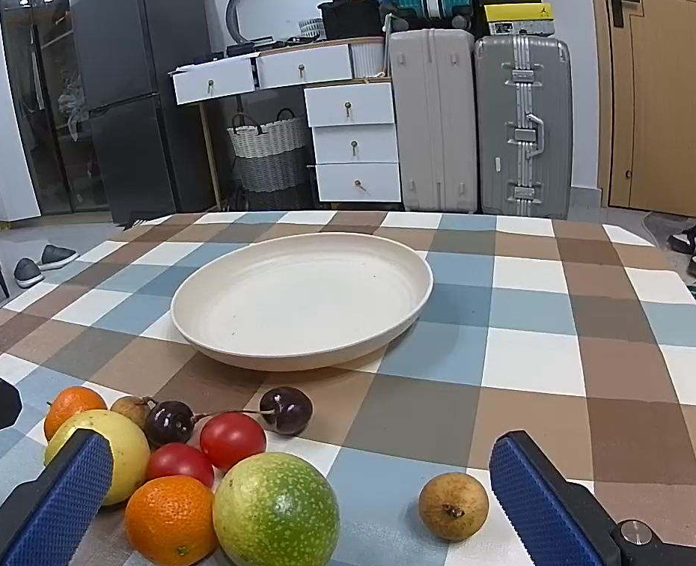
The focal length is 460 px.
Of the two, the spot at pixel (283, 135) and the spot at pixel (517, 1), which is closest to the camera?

the spot at pixel (517, 1)

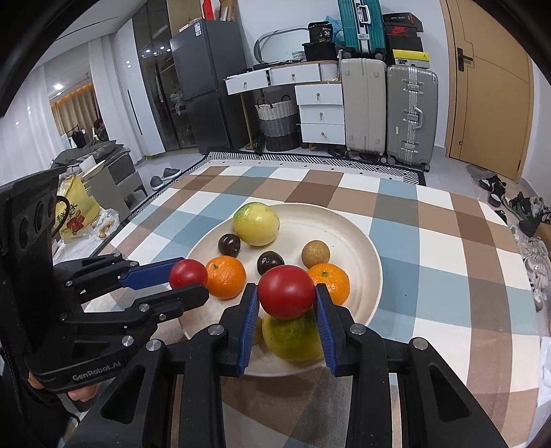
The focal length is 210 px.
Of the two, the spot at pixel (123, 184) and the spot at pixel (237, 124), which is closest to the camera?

the spot at pixel (123, 184)

